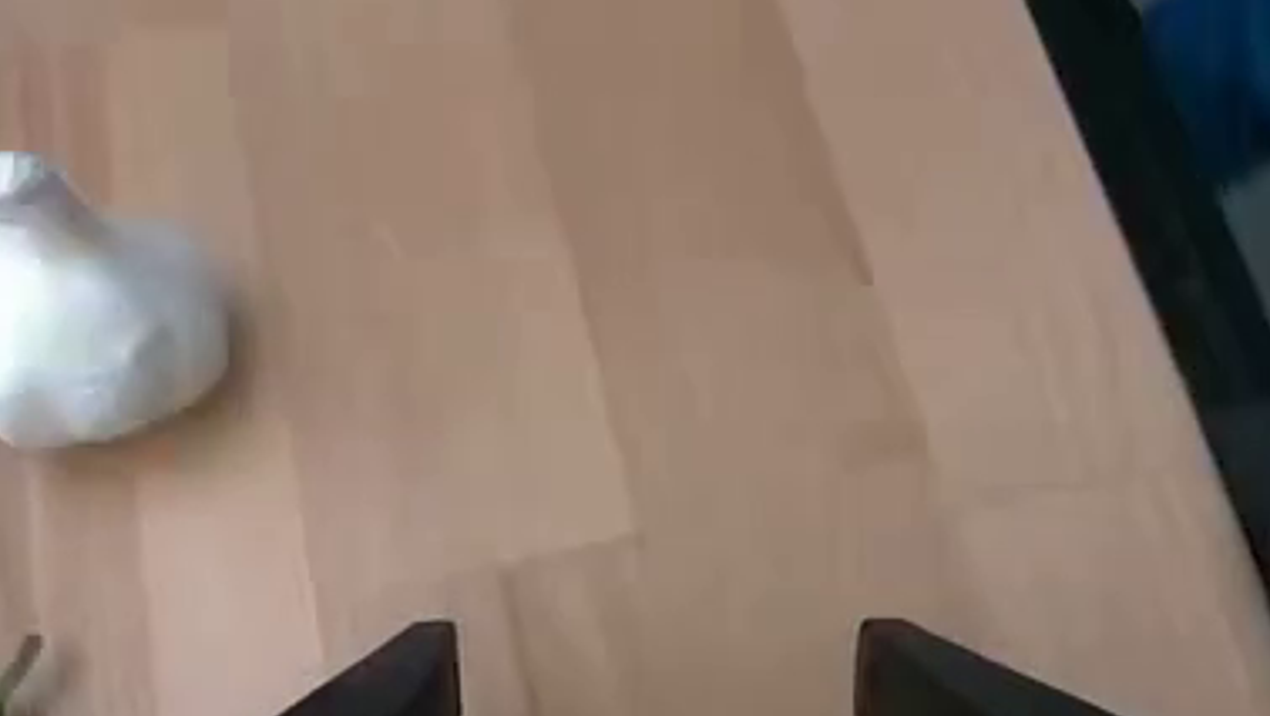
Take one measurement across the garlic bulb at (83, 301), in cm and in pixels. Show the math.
Actual size ≈ 3.2 cm
Edge pixels: (7, 441), (127, 223)
Size in pixels = √((127 − 7)² + (441 − 223)²) = 249 px
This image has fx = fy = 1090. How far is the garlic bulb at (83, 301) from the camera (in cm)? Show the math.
Depth = focal length × actual size ÷ size in pixels = 1090 × 3.2 ÷ 249 = 14.0 cm
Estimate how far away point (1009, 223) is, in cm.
17.8
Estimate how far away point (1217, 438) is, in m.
0.167
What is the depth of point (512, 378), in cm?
16.3
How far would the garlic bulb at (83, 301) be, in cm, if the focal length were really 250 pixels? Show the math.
Depth = focal length × actual size ÷ size in pixels = 250 × 3.2 ÷ 249 = 3.2 cm
